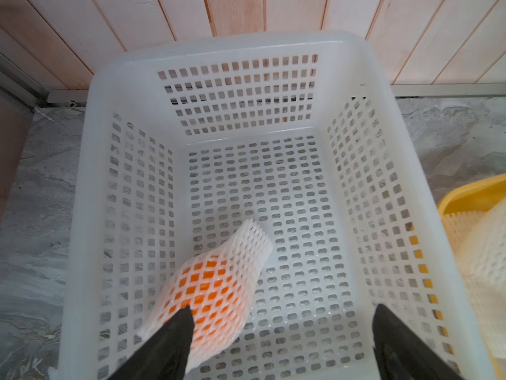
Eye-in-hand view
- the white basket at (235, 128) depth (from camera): 10.8 inches.
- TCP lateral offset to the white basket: 2.4 inches to the left.
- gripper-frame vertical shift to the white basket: 1.4 inches up.
